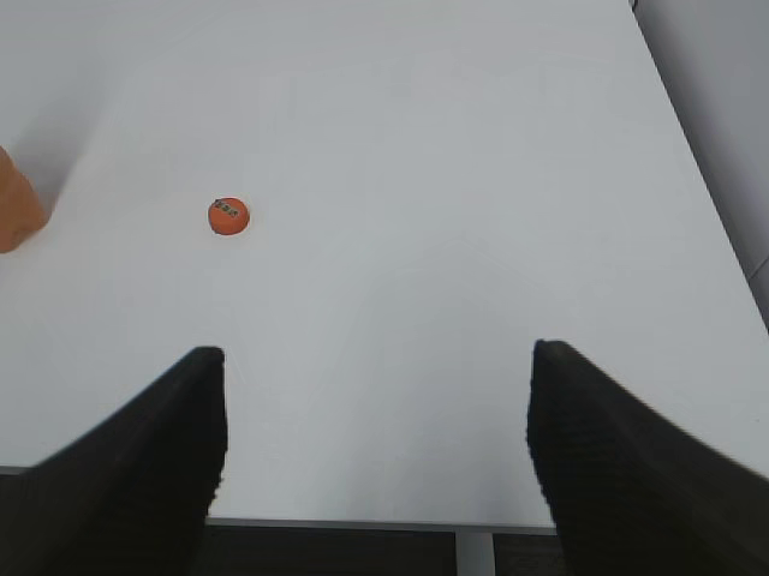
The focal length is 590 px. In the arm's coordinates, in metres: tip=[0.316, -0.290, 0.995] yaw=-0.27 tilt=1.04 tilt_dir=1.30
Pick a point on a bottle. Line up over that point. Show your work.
Bottle: at (22, 215)
Spot straight below the gripper: (372, 569)
Offset right in the picture ≈ -0.244 m
Offset up in the picture ≈ 0.225 m
Picture right, in the arm's axes = (cos(yaw), sin(yaw)) = (cos(-0.27), sin(-0.27)) = (0.964, -0.267)
Picture up, in the arm's axes = (-sin(yaw), cos(yaw)) = (0.267, 0.964)
Move = offset right × picture right + offset up × picture up = -0.244 × (0.964, -0.267) + 0.225 × (0.267, 0.964) = (-0.175, 0.282) m
Target = tip + move = (0.316, -0.290) + (-0.175, 0.282) = (0.141, -0.008) m
Distance to move = √((-0.175)² + 0.282²) = 0.332 m
Lined up before the move (within 0.02 m)? 0.332 ≥ 0.02, so no
